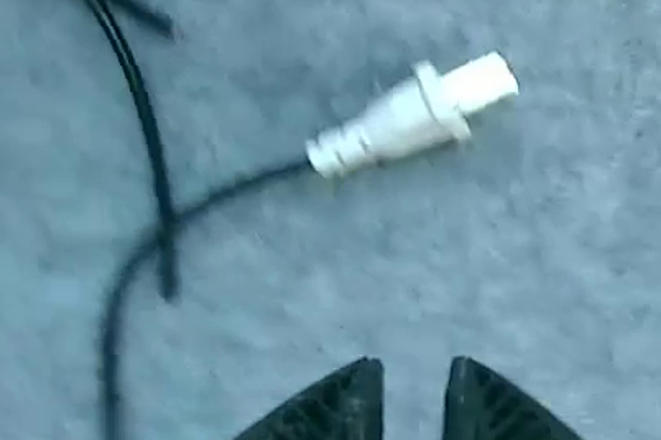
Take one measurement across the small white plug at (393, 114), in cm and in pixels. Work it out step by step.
Actual size ≈ 5.5 cm
Endpoints: (316, 137), (516, 80)
Size in the image = sqrt((516 - 316)^2 + (137 - 80)^2) = 208 px
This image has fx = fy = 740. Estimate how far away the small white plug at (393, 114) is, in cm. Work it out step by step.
Depth = focal length * actual size / size in the image = 740 * 5.5 / 208 = 19.6 cm
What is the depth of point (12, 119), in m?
0.203
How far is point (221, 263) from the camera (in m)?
0.208
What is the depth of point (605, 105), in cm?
19.0
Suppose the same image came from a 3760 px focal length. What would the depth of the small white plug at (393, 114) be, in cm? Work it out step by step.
Depth = focal length * actual size / size in the image = 3760 * 5.5 / 208 = 99.4 cm
